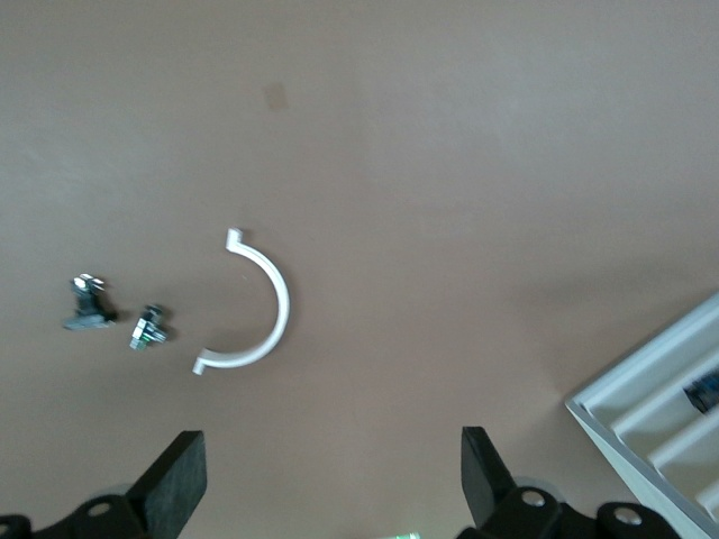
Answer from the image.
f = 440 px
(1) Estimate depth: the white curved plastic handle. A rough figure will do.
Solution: About 22 inches
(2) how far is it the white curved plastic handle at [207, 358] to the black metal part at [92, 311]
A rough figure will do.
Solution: About 6 inches
